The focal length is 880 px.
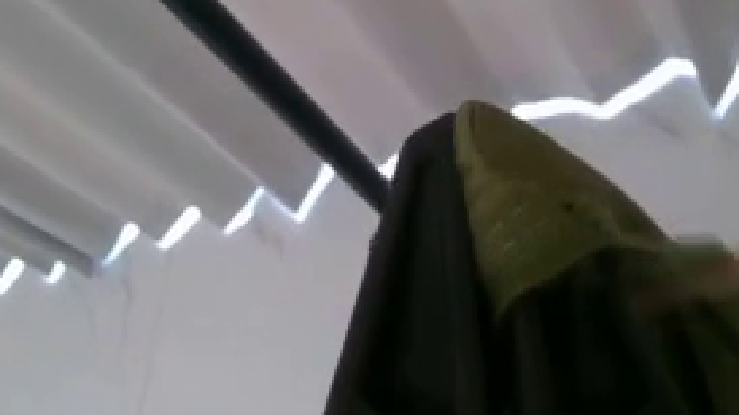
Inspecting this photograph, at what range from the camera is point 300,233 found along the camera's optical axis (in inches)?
67.50

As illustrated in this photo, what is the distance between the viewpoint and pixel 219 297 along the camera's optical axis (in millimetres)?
1739

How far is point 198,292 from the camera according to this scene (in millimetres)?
1772

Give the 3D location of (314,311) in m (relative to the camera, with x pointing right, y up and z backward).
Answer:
(-0.101, -0.186, -1.606)

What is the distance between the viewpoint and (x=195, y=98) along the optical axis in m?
1.50

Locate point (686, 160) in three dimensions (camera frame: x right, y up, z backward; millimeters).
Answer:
(506, 77, -1392)

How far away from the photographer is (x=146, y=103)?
150.4 cm

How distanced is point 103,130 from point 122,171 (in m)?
0.14

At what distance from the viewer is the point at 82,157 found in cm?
165.2

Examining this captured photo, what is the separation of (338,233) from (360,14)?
501 mm

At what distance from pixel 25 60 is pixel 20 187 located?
407 millimetres

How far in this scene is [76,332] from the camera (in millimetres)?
1892

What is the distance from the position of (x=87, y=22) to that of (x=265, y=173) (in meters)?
0.47

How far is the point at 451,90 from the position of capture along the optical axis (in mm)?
1455

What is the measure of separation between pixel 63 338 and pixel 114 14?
0.86 metres

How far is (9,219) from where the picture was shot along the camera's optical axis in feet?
6.04

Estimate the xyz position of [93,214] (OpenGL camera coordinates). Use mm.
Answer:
(-571, -12, -1827)
